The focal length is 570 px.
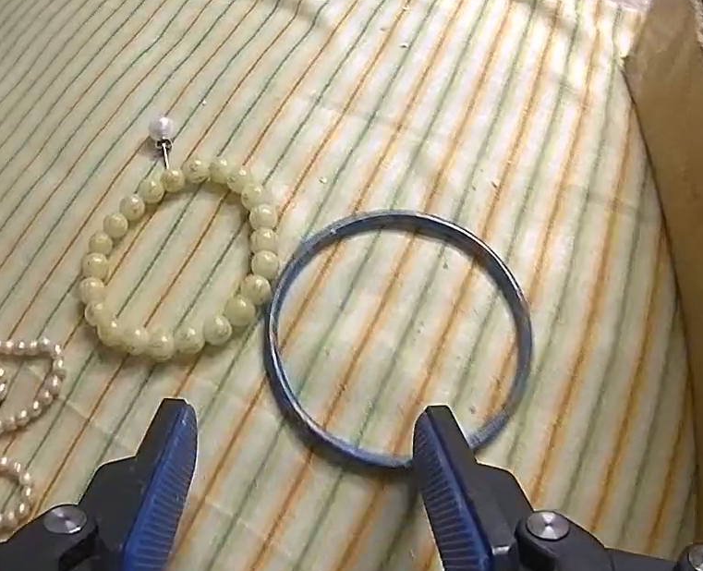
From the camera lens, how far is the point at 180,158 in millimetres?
171

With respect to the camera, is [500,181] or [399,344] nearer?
[399,344]

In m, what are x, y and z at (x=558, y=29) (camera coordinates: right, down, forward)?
(0.084, -0.099, 0.198)

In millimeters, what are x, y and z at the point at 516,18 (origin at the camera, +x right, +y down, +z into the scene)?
(67, -104, 200)

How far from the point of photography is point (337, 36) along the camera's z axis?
0.194 meters

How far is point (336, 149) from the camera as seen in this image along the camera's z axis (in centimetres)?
17.2

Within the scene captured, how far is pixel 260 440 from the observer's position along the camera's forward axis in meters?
0.134

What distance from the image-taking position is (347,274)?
6.05 inches

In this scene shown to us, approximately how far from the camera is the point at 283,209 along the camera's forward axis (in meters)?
0.162

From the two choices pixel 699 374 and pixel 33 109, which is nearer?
pixel 699 374

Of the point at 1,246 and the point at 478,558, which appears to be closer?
the point at 478,558

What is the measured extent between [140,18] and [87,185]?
85 mm

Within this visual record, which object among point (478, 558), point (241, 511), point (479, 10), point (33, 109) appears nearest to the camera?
point (478, 558)

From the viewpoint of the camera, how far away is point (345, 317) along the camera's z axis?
0.487 feet

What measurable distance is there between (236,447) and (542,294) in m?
0.091

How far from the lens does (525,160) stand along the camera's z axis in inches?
6.78

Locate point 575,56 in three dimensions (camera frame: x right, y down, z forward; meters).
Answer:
(0.087, -0.085, 0.192)

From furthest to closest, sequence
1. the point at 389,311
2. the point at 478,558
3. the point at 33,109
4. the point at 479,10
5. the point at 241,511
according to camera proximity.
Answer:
the point at 479,10 > the point at 33,109 > the point at 389,311 > the point at 241,511 > the point at 478,558

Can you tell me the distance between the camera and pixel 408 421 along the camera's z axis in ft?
0.450

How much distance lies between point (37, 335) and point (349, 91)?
0.125 m

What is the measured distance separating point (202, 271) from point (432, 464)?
84 mm

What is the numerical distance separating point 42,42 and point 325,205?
0.148 m

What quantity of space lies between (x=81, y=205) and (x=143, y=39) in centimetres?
7.9
